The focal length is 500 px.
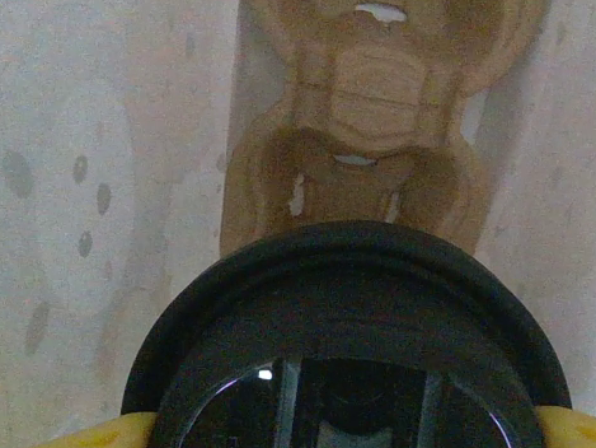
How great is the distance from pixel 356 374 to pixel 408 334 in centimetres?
1.1

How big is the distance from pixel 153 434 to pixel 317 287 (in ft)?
0.127

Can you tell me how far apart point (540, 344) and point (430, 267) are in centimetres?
2.8

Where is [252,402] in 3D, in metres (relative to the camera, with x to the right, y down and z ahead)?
(-0.008, 0.031, 0.085)

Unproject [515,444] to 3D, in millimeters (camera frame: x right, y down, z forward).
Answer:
(37, 38, 80)

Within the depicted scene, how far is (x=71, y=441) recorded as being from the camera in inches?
3.20

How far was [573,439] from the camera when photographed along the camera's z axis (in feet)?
0.235

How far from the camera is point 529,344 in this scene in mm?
97

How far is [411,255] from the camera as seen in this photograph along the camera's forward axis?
0.321ft

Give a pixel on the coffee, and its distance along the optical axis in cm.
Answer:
(345, 377), 8.4 cm

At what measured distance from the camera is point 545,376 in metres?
0.099

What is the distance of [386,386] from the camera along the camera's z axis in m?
0.083

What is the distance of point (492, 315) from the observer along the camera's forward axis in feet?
0.325

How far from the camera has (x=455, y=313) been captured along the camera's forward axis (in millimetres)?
93

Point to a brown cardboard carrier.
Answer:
[376,84]

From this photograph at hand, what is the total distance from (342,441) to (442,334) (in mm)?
26
